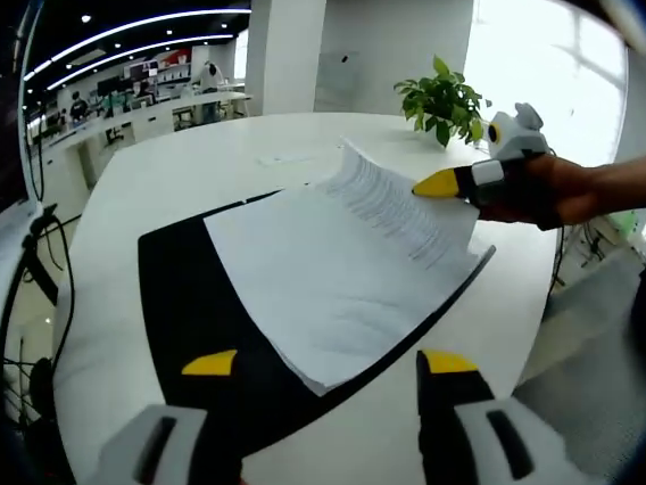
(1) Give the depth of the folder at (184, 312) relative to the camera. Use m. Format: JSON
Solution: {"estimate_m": 0.210}
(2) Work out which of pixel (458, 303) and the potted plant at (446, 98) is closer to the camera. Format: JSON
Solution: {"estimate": "pixel (458, 303)"}
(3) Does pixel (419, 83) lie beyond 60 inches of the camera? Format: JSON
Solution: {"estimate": false}
